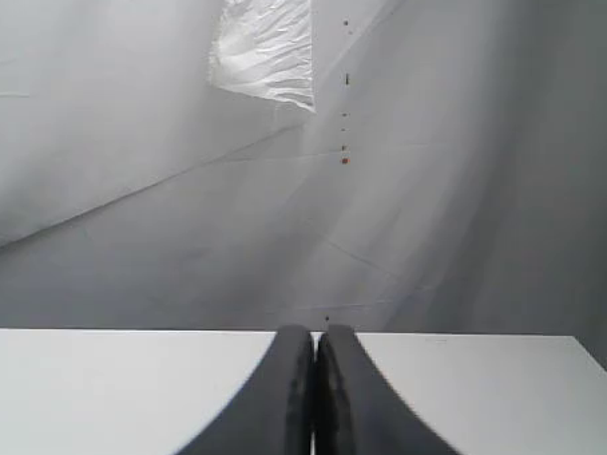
**Are the camera and pixel (103, 196) separated by more than 500 millimeters? Reply YES or NO.**
YES

**Give me the range from the camera to pixel (423, 398). (Unit: millimeters) Reply in plain English.**
577 millimeters or so.

**How far is it from pixel (591, 289) over to pixel (420, 359) (millimeters)? Reply in plain English.**
Roughly 441 millimeters.

**Depth estimate for pixel (591, 289), please. (Unit: millimeters) Reply in plain English.**
I'd say 963 millimeters.

**So which is further, pixel (405, 359) or pixel (153, 62)? Reply in plain English.**
Pixel (153, 62), I'd say.

